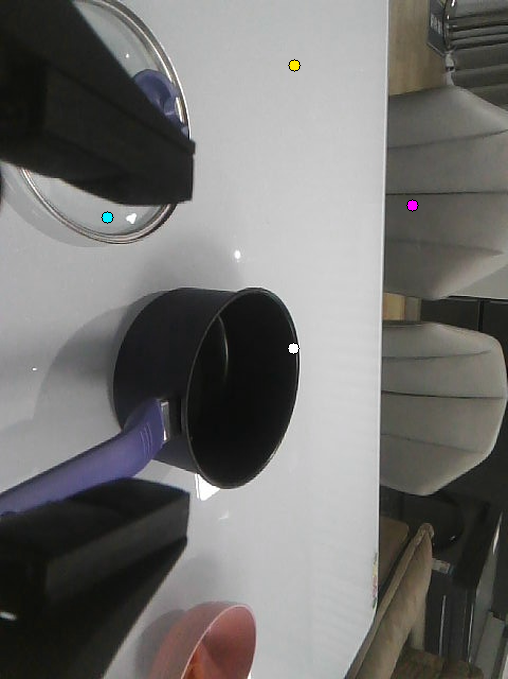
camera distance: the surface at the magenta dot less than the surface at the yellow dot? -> no
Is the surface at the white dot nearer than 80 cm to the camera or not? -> yes
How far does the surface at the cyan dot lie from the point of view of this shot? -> 40.7 cm
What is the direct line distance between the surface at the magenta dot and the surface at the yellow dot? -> 71.9 cm
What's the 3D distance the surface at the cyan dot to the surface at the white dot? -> 20.4 cm
